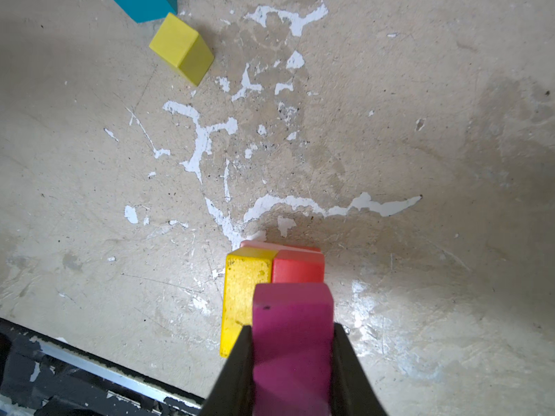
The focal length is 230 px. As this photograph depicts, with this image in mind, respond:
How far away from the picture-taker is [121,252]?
8.66 inches

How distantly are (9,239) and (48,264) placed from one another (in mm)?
49

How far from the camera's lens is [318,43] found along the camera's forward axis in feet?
0.63

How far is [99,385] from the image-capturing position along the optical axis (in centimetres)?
22.4

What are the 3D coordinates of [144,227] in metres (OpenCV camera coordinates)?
(-0.119, 0.016, 0.216)

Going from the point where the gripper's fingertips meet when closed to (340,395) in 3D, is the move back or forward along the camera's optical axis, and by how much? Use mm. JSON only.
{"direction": "back", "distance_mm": 25}

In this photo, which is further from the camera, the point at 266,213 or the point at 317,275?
the point at 266,213

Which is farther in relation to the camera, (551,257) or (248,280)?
(551,257)

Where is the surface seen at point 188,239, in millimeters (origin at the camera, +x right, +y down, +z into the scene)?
(-77, 25, 209)

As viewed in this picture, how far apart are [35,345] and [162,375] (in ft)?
0.43

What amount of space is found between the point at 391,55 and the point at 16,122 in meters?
0.35

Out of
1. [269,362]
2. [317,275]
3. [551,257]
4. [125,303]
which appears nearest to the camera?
[269,362]

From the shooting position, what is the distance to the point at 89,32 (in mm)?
229

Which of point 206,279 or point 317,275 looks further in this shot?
point 206,279

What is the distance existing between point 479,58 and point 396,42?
62mm

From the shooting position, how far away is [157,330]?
213 mm

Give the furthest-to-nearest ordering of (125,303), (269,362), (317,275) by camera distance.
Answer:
(125,303) > (317,275) > (269,362)

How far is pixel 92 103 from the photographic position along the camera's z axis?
0.23m

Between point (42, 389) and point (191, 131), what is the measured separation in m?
0.27

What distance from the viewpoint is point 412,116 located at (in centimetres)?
17.9

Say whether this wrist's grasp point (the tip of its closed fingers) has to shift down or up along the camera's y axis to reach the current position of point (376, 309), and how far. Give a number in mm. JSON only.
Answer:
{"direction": "down", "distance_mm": 24}

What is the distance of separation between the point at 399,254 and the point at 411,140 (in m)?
0.08

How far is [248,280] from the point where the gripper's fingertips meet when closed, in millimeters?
49

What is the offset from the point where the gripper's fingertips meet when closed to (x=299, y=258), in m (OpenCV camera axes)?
(0.010, -0.022, 0.043)

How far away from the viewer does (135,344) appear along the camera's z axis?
21.7 cm

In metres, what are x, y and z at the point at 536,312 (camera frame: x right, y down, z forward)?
(0.189, 0.072, 0.163)

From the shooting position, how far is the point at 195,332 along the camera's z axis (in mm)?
207
